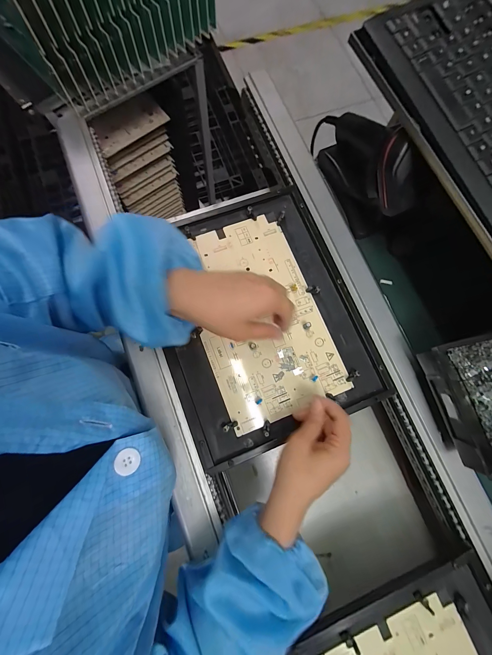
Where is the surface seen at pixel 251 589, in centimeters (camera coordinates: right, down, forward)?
(0.5, 23.8, 24.5)

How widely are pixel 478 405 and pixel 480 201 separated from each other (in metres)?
0.257

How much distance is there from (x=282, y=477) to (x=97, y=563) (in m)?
0.170

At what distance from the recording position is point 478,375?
35.7cm

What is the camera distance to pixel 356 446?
47.7cm

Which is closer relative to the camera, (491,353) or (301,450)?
(301,450)

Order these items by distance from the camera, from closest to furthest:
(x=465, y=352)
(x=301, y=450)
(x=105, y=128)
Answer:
(x=301, y=450)
(x=465, y=352)
(x=105, y=128)

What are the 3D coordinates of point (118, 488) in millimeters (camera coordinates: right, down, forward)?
(-99, 125, 210)

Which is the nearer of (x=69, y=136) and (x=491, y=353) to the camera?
(x=491, y=353)

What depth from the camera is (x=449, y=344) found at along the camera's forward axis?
0.314 metres

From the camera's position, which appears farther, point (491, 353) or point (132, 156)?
point (132, 156)

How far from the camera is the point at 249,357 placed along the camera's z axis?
0.380 metres

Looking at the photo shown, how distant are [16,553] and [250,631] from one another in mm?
218

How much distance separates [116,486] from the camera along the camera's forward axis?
210 mm

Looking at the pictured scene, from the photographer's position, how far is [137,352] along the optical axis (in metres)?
0.362

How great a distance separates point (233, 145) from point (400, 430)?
1239 mm

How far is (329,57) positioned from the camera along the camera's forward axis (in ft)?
4.217

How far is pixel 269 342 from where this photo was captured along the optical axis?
1.267 feet

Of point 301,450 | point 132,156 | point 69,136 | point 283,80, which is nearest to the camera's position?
point 301,450

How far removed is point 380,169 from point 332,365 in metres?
0.251

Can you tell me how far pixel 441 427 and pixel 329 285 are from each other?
241 mm

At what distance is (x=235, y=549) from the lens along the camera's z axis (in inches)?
10.60

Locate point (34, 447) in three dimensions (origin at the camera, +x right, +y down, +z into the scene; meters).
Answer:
(-0.134, 0.076, 0.171)
